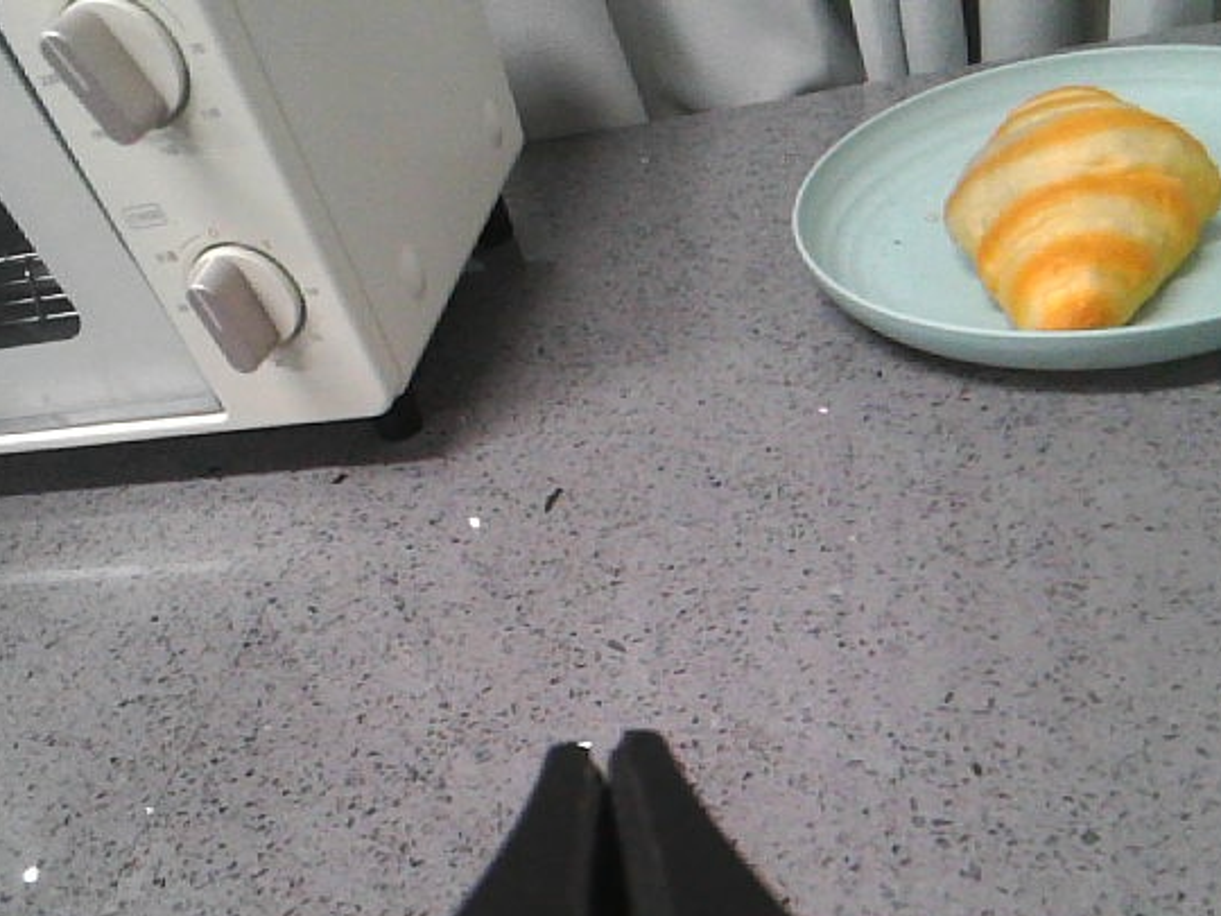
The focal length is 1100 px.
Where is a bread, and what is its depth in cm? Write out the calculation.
Position in the image: (1086, 202)
Opposite edges: (999, 303), (1156, 116)
Span in the image = sqrt((1156 - 999)**2 + (303 - 116)**2) = 244 px
Real span ~ 7.5 cm
Distance from the camera = focal length * real span / span in the image = 1100 * 7.5 / 244 = 33.8 cm
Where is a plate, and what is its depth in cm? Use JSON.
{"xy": [869, 236], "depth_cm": 43.4}
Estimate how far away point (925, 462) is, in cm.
33.7
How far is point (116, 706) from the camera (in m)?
0.344
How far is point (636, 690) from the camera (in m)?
0.297
